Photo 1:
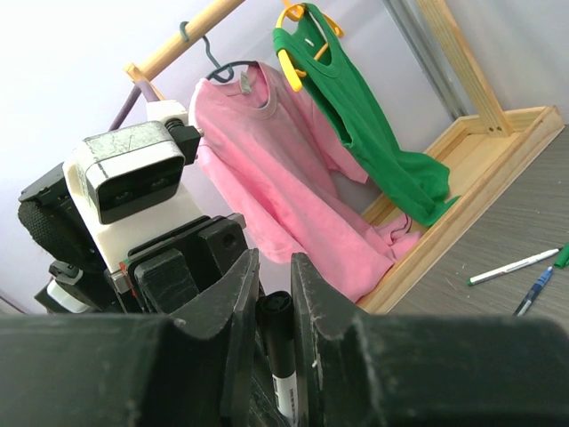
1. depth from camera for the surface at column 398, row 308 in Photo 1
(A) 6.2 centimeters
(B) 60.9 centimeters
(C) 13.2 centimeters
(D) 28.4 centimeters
B
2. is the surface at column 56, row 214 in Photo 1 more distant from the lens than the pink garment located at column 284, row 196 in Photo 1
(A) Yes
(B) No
B
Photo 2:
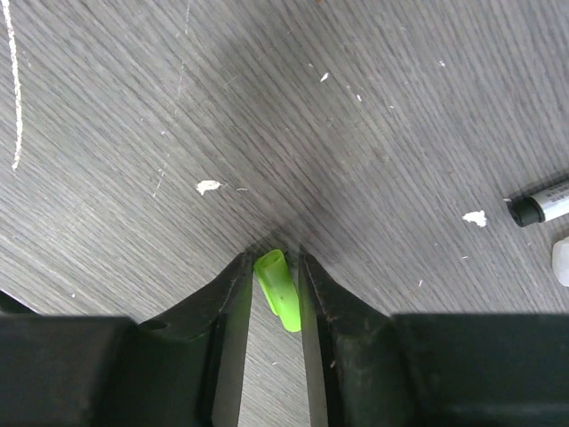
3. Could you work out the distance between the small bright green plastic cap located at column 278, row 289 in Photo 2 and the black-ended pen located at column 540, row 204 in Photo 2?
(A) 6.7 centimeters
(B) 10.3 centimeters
B
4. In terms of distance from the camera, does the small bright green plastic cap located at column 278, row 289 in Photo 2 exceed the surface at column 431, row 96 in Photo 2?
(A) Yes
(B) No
A
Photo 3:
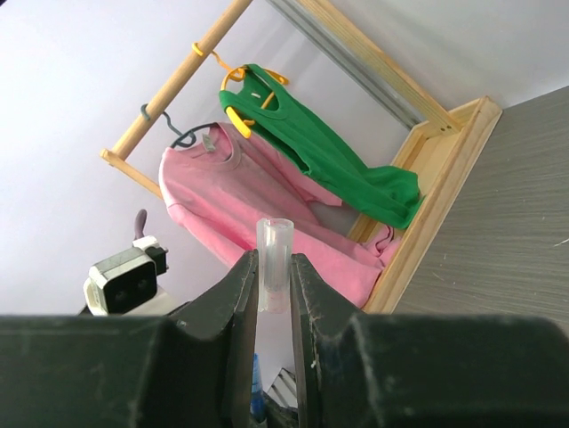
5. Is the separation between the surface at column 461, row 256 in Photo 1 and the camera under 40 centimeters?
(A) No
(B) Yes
A
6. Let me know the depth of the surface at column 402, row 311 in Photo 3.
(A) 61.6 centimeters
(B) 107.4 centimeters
A
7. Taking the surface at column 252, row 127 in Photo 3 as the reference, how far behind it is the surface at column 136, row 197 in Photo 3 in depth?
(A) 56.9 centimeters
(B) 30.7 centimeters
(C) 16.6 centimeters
C
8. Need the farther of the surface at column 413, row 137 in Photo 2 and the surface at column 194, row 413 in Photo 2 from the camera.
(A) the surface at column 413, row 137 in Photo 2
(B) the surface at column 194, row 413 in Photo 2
A
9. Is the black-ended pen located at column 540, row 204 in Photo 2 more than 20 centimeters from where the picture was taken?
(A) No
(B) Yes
A
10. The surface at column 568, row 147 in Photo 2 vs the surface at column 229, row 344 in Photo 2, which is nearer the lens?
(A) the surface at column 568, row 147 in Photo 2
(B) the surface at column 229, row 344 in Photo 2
B
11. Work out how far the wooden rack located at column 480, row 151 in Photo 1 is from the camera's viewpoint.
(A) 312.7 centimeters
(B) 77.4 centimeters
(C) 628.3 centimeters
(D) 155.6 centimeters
B
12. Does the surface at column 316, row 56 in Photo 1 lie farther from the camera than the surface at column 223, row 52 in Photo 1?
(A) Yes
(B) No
B
